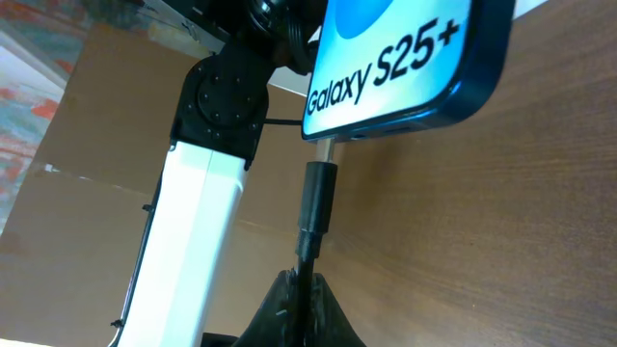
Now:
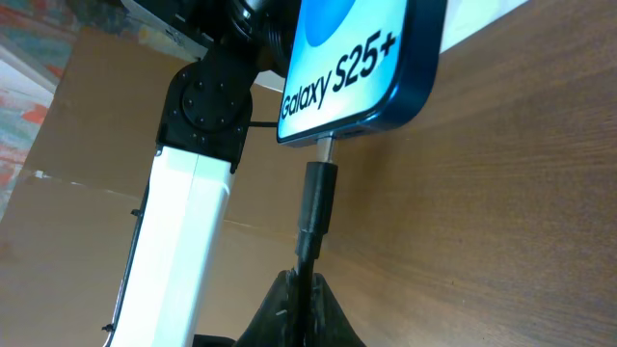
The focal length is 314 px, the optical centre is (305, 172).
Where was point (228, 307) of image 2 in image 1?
[232, 306]
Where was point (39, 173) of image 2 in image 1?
[48, 167]
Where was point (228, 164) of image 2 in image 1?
[243, 161]
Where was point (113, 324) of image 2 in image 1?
[122, 320]
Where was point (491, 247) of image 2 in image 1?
[503, 251]
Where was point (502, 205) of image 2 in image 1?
[516, 209]
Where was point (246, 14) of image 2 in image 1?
[265, 8]
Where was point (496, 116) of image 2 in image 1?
[511, 118]
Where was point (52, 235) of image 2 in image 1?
[60, 229]
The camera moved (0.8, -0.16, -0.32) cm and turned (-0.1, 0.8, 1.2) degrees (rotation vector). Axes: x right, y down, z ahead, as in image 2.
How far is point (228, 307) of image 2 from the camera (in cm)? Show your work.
Same point in image 1: (232, 306)
Lens distortion: small
With the camera's turn undone = (232, 306) rotated by (0.1, -0.8, -1.2) degrees = (230, 307)
Disparity in x = 230 − 228 = 2 px, too small to triangulate
Depth by eye ≈ 80.0 cm
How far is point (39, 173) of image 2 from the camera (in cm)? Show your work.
Same point in image 1: (48, 167)
Lens distortion: small
With the camera's turn undone = (48, 167) rotated by (0.1, -0.8, -1.2) degrees = (41, 172)
Disparity in x = 41 − 39 = 2 px, too small to triangulate
Depth by eye ≈ 71.9 cm
